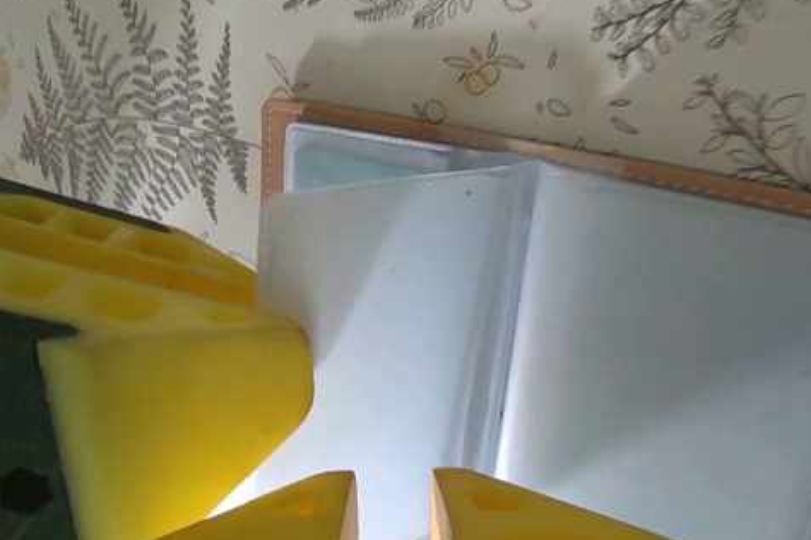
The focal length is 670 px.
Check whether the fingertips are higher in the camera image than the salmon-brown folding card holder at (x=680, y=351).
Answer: no
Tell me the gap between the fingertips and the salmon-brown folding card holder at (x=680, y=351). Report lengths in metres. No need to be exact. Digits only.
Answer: 0.06
